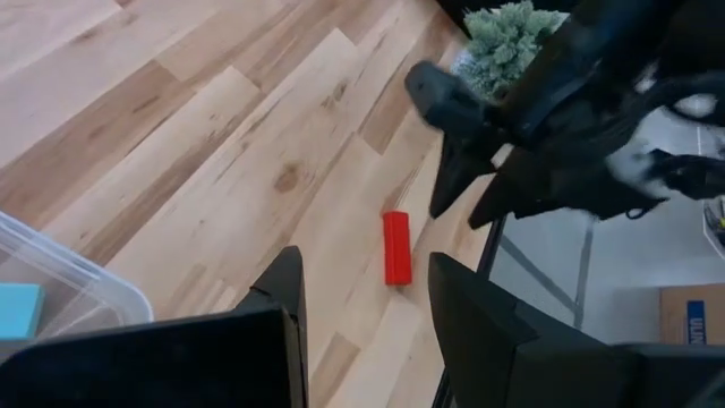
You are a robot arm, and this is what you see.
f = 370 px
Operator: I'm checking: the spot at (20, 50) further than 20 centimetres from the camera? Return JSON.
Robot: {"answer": true}
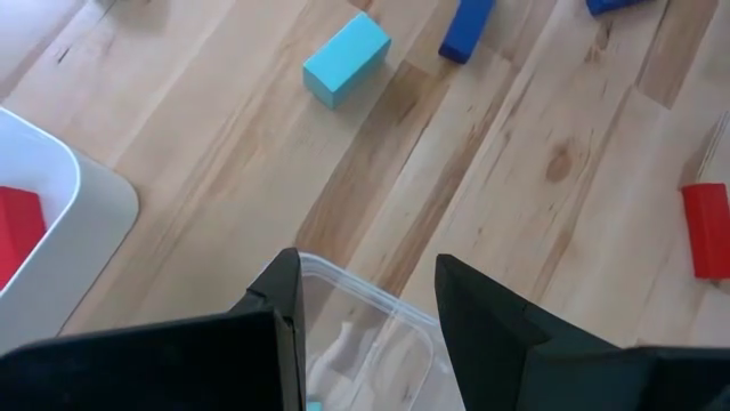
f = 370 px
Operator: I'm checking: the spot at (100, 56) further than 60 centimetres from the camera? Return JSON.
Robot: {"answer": false}
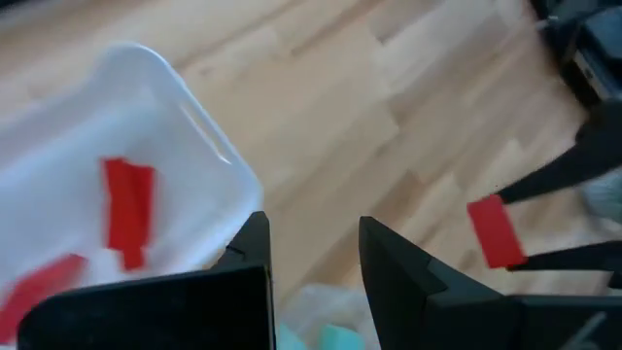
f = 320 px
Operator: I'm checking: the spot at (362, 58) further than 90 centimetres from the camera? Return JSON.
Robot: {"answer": false}
